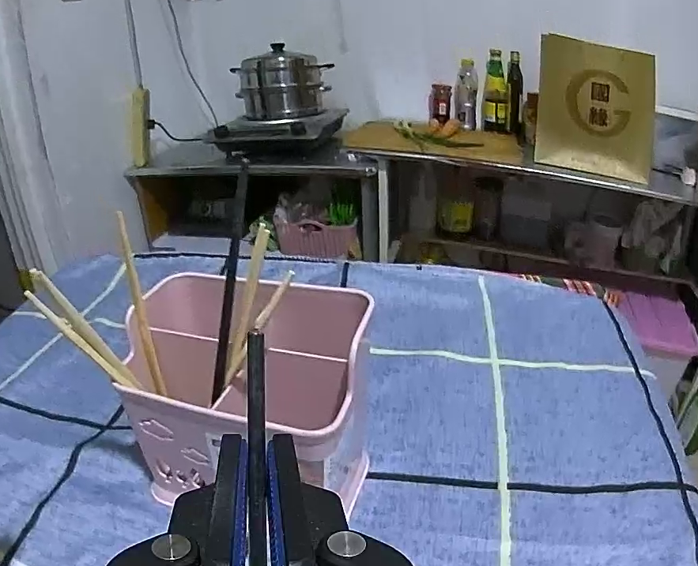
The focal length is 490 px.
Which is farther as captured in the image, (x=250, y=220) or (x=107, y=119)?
(x=250, y=220)

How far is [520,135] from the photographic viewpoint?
136.0 cm

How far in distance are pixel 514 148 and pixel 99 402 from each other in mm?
1146

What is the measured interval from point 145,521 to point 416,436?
8.54 inches

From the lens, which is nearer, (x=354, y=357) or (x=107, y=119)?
(x=354, y=357)

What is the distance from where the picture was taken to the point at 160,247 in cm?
145.8

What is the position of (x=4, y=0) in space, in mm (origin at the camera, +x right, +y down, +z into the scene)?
(-791, -741, 826)

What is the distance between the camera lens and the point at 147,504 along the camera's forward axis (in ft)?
0.992

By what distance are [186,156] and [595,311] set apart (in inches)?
47.75

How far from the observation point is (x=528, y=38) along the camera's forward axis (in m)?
1.307

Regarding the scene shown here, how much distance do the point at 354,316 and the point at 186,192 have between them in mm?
1340

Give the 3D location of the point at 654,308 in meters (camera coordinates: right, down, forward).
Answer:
(0.945, 0.050, 1.271)

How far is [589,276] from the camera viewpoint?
4.575ft

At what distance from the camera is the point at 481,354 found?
466 mm

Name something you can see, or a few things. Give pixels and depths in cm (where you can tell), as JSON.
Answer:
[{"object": "holder", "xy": [303, 398], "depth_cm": 28.5}, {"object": "black chopstick", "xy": [256, 547]}]

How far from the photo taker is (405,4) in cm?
136.5

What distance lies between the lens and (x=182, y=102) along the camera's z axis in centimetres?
152.8

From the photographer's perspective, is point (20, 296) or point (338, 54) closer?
point (338, 54)
